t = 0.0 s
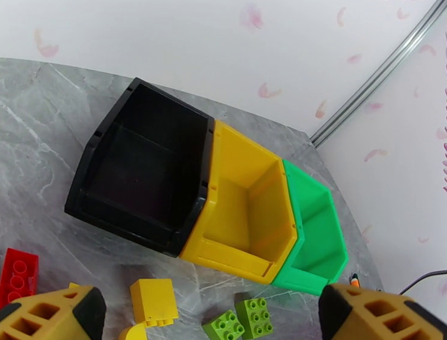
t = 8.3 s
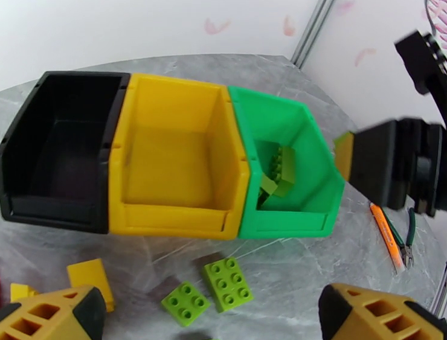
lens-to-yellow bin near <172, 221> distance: 219 millimetres
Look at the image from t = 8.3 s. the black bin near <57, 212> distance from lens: 188 millimetres
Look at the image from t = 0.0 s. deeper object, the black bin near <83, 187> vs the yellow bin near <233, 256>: the yellow bin
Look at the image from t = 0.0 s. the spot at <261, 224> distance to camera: 335 millimetres
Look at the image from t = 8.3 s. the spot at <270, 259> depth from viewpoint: 267 millimetres
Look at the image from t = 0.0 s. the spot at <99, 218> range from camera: 207 millimetres
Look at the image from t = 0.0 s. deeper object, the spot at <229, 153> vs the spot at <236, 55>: the spot at <236, 55>
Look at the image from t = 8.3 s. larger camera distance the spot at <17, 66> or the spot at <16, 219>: the spot at <17, 66>
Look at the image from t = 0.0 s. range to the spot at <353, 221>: 614 millimetres
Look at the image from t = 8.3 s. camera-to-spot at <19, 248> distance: 182 millimetres
